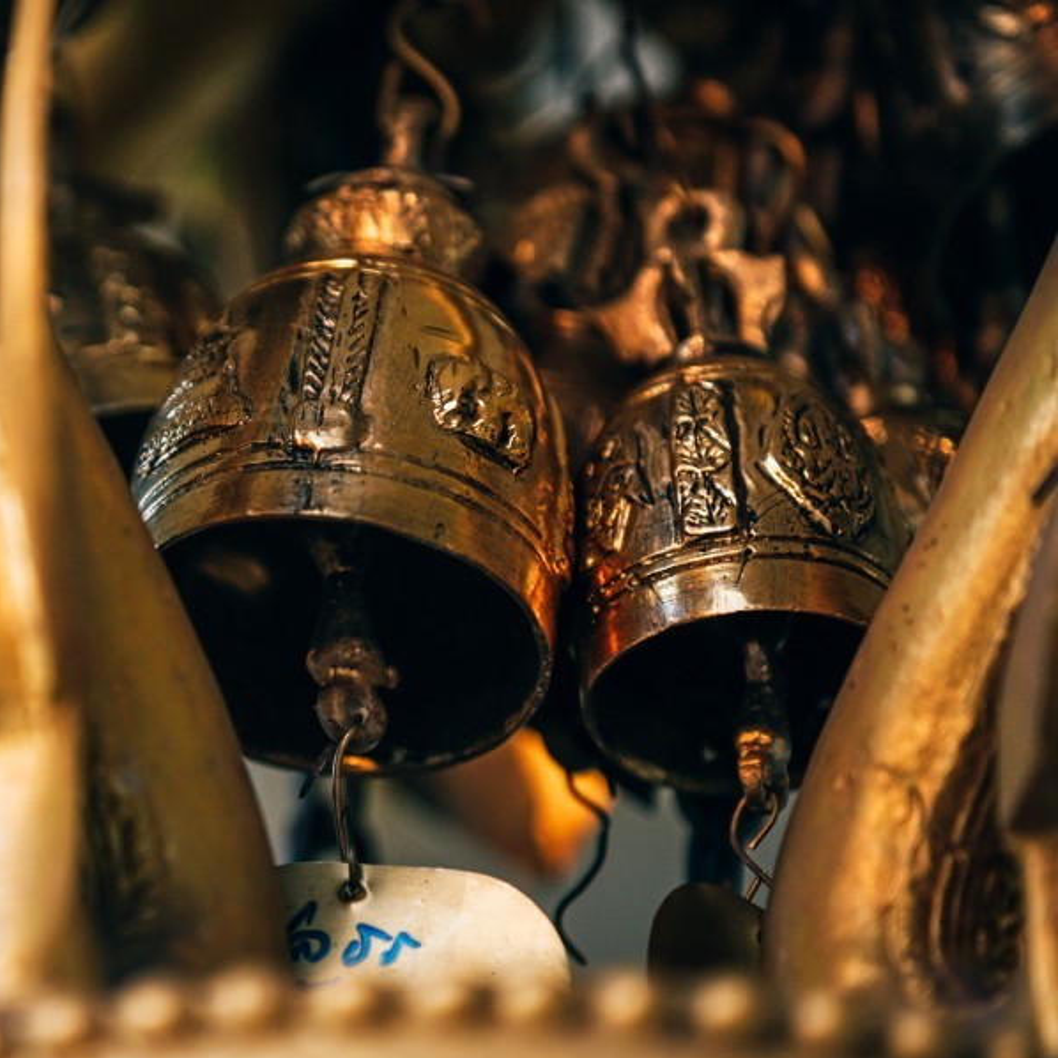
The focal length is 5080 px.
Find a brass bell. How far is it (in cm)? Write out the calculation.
Position in the image: (368, 483)
Opposite edges: (374, 770), (390, 117)
Size in the image = √((390 - 374)² + (770 - 117)²) = 653 px
True size ≈ 7.4 cm
Depth = focal length · true size / size in the image = 5080 · 7.4 / 653 = 57.6 cm
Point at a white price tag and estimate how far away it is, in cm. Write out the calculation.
Position in the image: (416, 929)
Opposite edges: (285, 915), (565, 947)
Size in the image = √((565 - 285)² + (947 - 915)²) = 282 px
True size ≈ 3.0 cm
Depth = focal length · true size / size in the image = 5080 · 3.0 / 282 = 54.0 cm
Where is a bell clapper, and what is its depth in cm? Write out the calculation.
Position in the image: (345, 687)
Opposite edges: (342, 542), (352, 899)
Size in the image = √((352 - 342)² + (899 - 542)²) = 357 px
True size ≈ 4.0 cm
Depth = focal length · true size / size in the image = 5080 · 4.0 / 357 = 56.9 cm
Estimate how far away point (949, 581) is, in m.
0.511
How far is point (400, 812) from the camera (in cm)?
76.8
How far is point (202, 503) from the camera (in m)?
0.564
